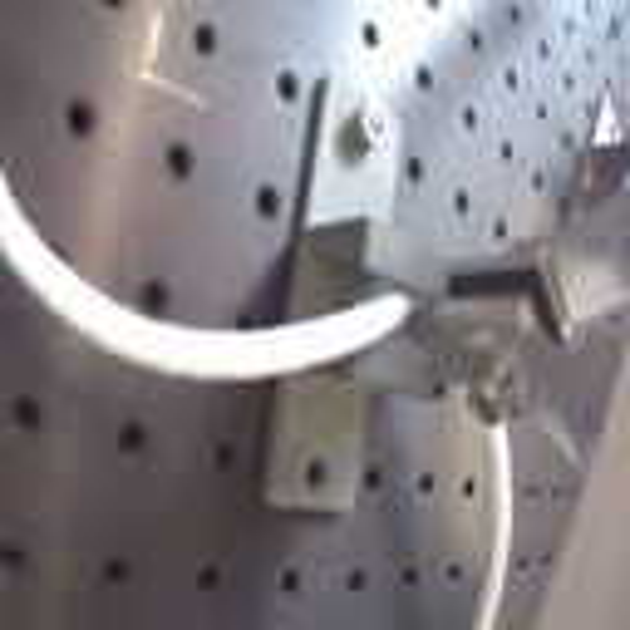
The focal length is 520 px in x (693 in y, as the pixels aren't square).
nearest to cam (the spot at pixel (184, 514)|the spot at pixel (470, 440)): the spot at pixel (184, 514)
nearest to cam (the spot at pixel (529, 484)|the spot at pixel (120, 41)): the spot at pixel (120, 41)
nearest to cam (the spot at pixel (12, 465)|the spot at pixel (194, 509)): the spot at pixel (12, 465)
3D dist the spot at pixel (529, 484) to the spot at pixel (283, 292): 0.137 m
